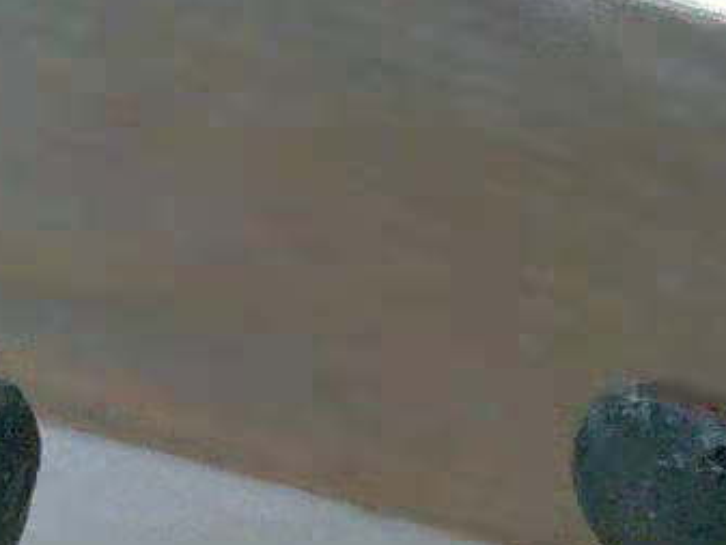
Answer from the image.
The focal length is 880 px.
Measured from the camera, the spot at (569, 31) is 0.222 m away.
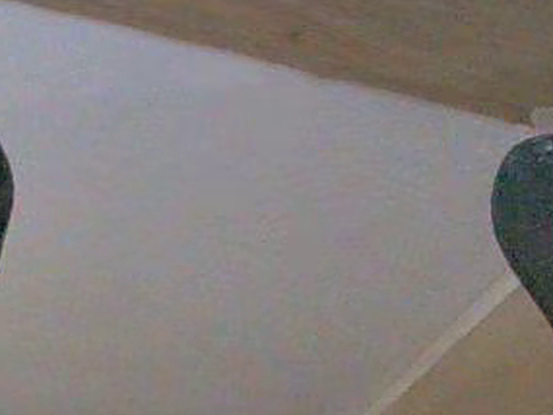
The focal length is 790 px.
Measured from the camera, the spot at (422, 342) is 0.444 m away.
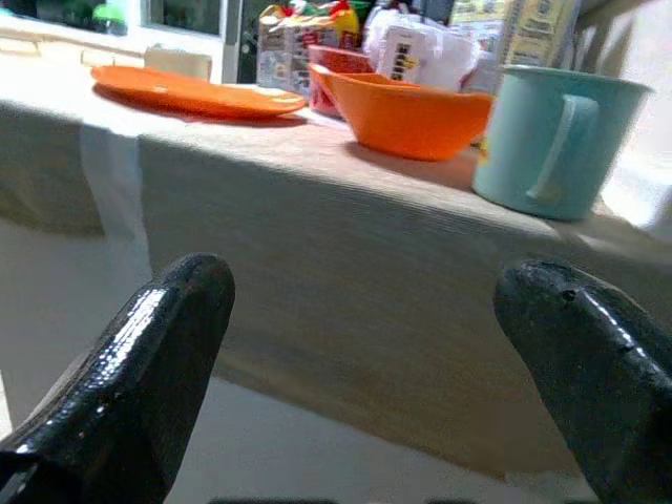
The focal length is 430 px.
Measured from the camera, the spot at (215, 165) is 0.223 m away.
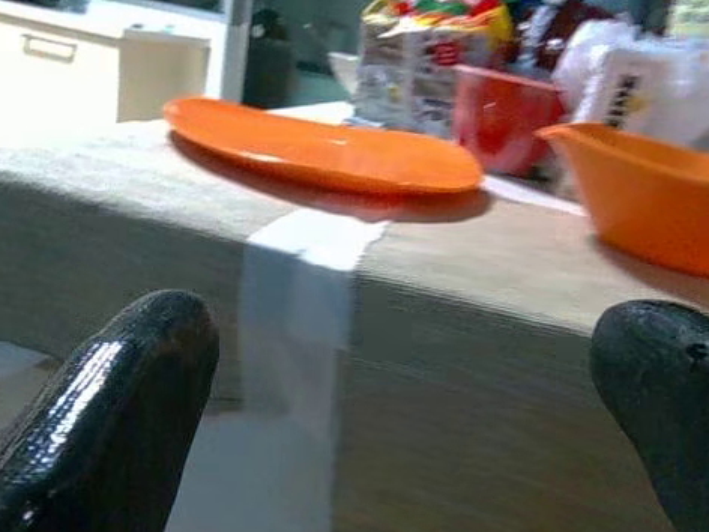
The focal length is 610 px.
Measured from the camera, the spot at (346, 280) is 0.204 m away.
